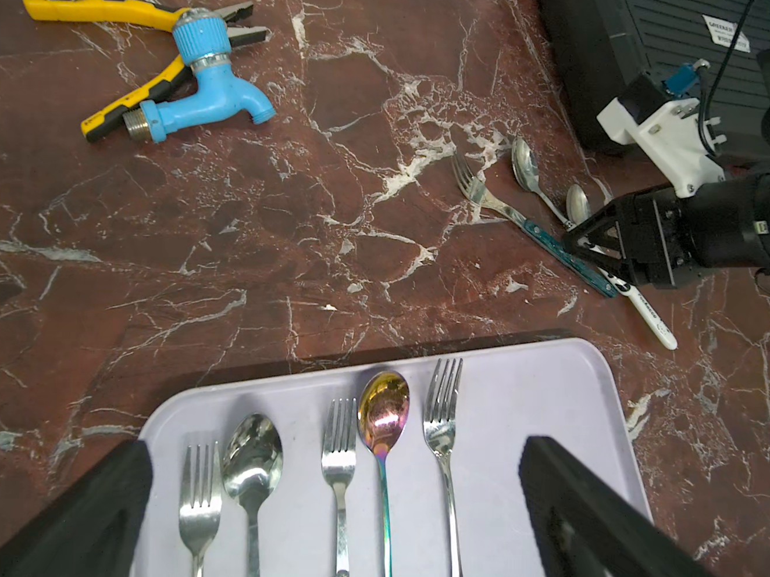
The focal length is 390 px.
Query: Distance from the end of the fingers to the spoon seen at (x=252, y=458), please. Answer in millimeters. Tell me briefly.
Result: Roughly 164 mm.
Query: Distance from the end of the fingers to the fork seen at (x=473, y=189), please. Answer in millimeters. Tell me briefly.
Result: Roughly 323 mm.
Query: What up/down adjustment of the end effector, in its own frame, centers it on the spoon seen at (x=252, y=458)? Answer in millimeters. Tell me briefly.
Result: Move 129 mm down.
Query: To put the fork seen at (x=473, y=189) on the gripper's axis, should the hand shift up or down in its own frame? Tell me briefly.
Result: Move the gripper down.
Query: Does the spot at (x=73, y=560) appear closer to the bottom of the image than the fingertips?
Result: Yes.
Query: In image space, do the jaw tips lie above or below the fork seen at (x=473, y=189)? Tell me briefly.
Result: The jaw tips appear below the fork seen at (x=473, y=189) in the 2D image.
